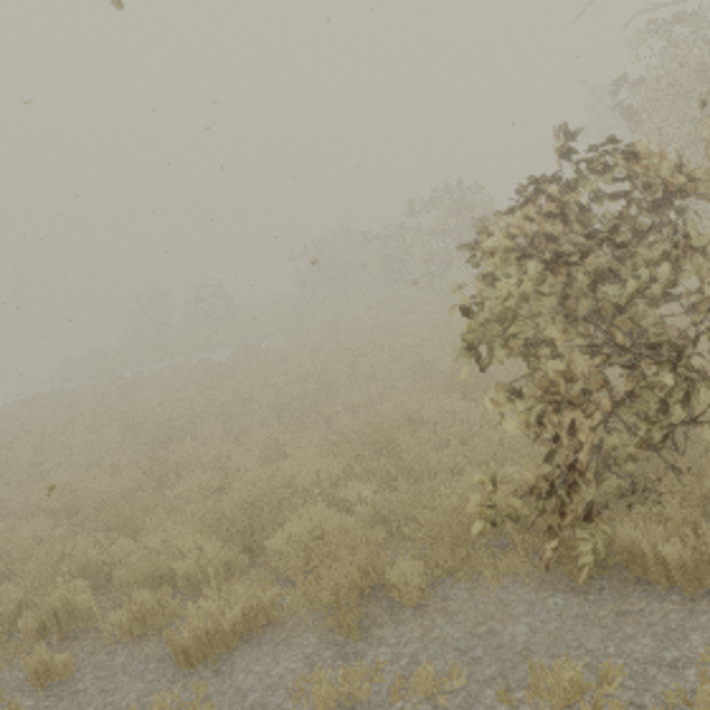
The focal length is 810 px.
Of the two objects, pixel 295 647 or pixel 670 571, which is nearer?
pixel 670 571

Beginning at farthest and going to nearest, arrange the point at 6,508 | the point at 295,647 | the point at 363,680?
the point at 6,508 > the point at 295,647 > the point at 363,680

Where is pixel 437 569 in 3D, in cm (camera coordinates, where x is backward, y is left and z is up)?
(-721, -67, -171)

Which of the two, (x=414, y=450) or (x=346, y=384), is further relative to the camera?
(x=346, y=384)

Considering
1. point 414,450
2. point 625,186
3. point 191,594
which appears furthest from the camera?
point 625,186

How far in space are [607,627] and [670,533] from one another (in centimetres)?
86

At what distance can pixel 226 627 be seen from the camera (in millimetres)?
6951

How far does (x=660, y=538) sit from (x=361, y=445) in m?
5.18

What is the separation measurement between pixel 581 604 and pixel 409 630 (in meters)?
1.27

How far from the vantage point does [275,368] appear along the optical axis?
1956 cm

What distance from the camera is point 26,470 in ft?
50.1

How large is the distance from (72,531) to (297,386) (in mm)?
6068

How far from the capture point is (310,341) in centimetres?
2172

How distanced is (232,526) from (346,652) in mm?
3441

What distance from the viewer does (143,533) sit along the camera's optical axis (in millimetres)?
9972

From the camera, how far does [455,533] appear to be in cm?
721

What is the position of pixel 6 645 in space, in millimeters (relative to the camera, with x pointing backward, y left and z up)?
(-8197, 3314, -2649)

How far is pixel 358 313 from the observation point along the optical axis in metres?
26.9

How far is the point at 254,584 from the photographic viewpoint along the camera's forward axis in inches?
322

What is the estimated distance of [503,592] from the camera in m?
6.66

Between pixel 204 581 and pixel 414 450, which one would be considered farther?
pixel 414 450

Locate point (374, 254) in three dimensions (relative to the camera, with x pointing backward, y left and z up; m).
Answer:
(-28.09, -0.61, 3.64)

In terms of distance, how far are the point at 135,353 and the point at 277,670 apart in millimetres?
29266
